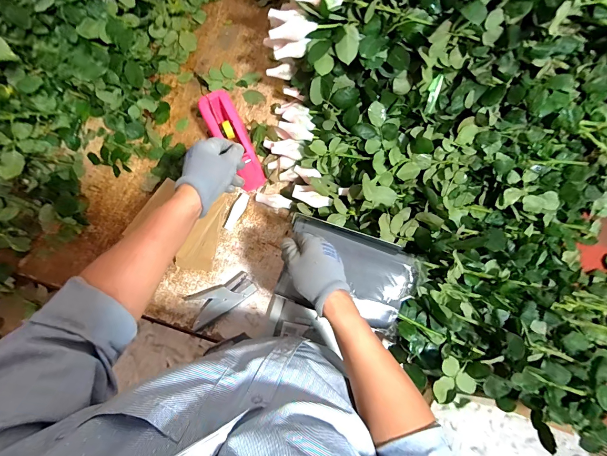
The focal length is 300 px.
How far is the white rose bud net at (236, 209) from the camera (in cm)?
69.3
